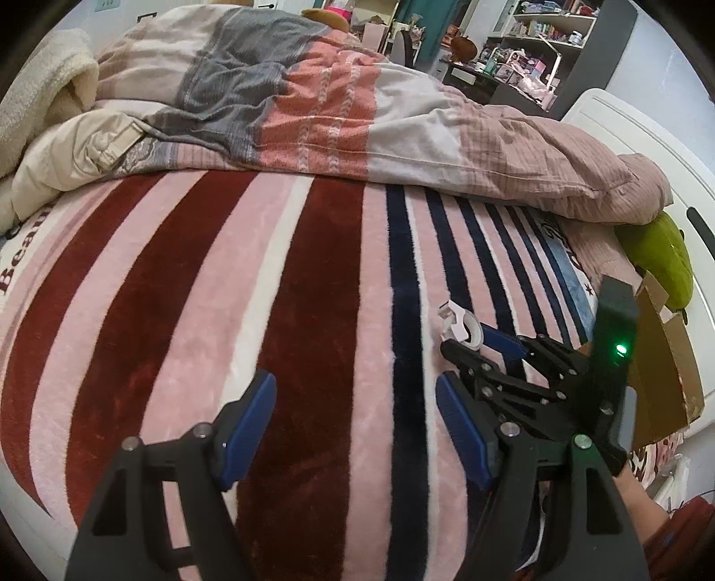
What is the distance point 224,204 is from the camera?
0.903ft

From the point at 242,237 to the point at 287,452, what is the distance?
0.203 m

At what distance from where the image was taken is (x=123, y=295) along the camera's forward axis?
179 millimetres

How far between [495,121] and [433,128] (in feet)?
0.482

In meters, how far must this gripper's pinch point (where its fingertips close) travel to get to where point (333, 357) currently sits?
0.085

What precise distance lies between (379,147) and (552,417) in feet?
1.240

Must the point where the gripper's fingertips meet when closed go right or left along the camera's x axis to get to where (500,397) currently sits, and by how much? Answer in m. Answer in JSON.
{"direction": "right", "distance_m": 0.092}

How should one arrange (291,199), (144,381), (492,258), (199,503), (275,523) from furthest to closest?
(492,258) > (291,199) > (144,381) > (275,523) > (199,503)

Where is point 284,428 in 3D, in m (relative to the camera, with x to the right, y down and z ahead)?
(-0.050, 0.087, 0.170)

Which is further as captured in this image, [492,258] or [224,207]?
[492,258]

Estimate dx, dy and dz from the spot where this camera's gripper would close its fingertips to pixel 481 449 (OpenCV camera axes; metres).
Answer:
(0.038, 0.009, -0.063)

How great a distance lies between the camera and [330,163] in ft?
1.149

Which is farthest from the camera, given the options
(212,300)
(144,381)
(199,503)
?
(212,300)

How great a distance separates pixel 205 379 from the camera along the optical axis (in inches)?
6.77

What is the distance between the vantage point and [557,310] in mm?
350

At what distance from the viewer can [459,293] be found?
11.80 inches

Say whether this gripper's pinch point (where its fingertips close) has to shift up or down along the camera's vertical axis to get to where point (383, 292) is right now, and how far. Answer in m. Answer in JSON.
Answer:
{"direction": "up", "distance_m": 0.044}

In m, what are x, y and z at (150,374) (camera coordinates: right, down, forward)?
(-0.154, 0.054, 0.157)

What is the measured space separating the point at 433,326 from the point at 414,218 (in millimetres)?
173

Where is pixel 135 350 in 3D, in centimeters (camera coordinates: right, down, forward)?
(-17.4, 3.7, 16.1)

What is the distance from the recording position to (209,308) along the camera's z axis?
0.204 meters

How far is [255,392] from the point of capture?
9.7 centimetres

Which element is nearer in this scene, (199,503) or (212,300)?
(199,503)

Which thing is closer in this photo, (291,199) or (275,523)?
(275,523)

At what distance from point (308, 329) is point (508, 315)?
0.245 meters

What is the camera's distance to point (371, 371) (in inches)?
8.48

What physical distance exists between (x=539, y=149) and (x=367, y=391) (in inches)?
20.37
